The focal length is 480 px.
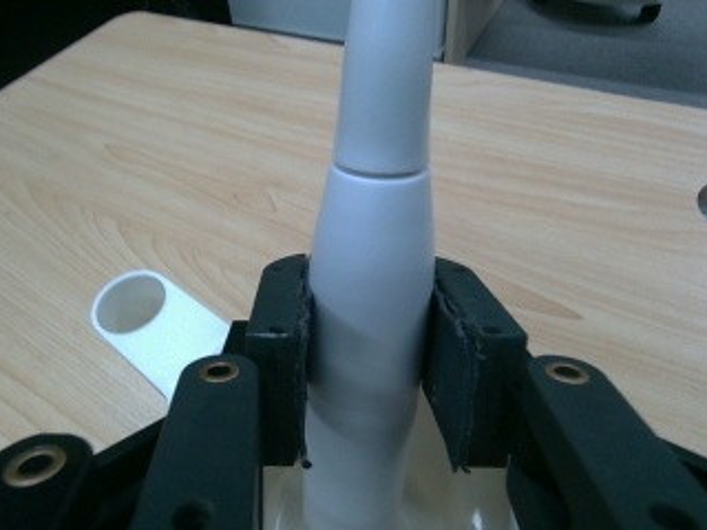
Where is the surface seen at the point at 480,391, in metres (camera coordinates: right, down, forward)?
(0.020, 0.020, 0.077)

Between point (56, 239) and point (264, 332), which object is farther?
point (56, 239)

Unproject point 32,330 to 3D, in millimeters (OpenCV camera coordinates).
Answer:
(-167, 34, 236)

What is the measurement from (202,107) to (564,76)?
125.3 centimetres

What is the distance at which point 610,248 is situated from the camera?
0.246 m

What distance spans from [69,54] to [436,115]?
34.7cm

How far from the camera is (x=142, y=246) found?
267 mm

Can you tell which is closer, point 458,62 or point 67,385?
point 67,385

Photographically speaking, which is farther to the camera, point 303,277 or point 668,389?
point 668,389

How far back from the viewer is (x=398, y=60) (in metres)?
0.073

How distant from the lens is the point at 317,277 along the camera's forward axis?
8.9cm

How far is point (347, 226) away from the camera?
8.2 cm

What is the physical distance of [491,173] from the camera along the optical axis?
11.25 inches

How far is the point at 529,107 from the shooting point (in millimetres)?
321

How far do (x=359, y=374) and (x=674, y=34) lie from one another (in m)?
1.739

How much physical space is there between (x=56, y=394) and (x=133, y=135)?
0.198 m

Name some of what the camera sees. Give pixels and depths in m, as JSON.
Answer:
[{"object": "white handle", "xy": [370, 266], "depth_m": 0.083}]

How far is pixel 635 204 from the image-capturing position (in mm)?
264
